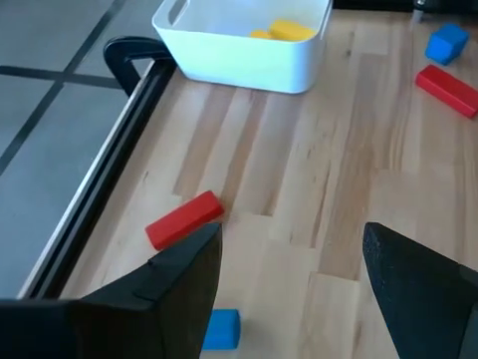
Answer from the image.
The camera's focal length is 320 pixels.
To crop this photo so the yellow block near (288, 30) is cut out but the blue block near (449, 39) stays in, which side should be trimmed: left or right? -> Left
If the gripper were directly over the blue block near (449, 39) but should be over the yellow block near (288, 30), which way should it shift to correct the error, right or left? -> Left
